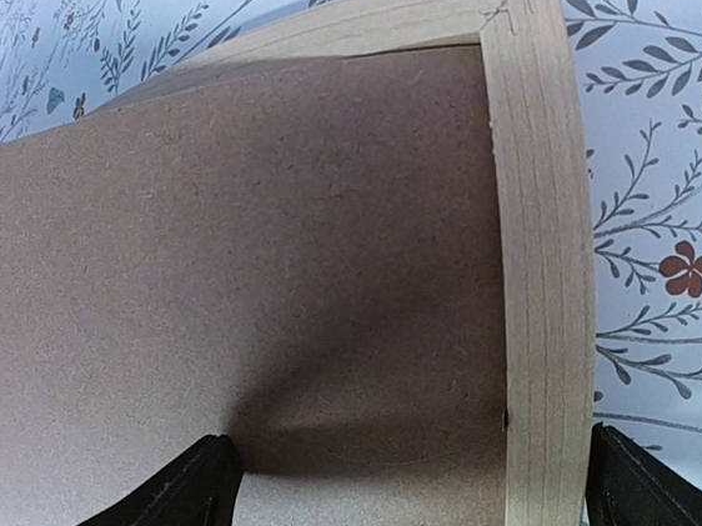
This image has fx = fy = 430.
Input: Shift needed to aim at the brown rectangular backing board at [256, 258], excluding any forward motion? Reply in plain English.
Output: Slide 3.5 cm left and 4.4 cm up.
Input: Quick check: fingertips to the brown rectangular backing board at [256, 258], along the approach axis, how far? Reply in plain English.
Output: Roughly 2.2 cm ahead of the tips.
